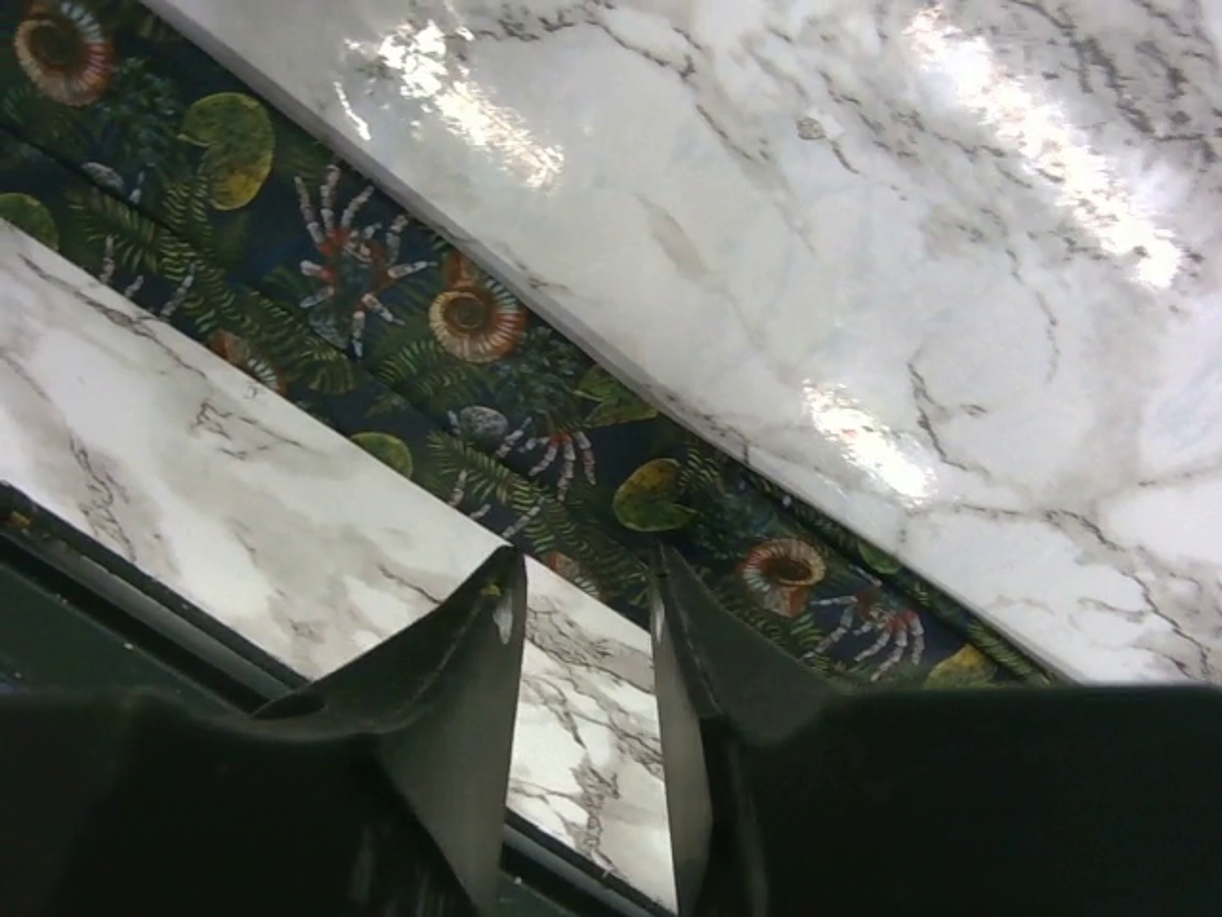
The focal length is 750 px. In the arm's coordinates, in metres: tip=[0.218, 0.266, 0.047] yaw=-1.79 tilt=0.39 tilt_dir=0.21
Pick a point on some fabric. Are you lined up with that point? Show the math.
Fabric: pixel (146, 163)
Spot straight below the gripper: (608, 494)
Error right in the picture ≈ -0.092 m
Error up in the picture ≈ 0.070 m
Picture right, in the arm's axes = (cos(yaw), sin(yaw)) = (cos(-1.79), sin(-1.79)) = (-0.217, -0.976)
Picture up, in the arm's axes = (-sin(yaw), cos(yaw)) = (0.976, -0.217)
Move = error right × picture right + error up × picture up = -0.092 × (-0.217, -0.976) + 0.070 × (0.976, -0.217) = (0.088, 0.075) m
Goal = tip + move = (0.218, 0.266) + (0.088, 0.075) = (0.306, 0.341) m
Distance to move = √(0.088² + 0.075²) = 0.116 m
Lined up (within 0.02 m)? 0.116 ≥ 0.02, so no
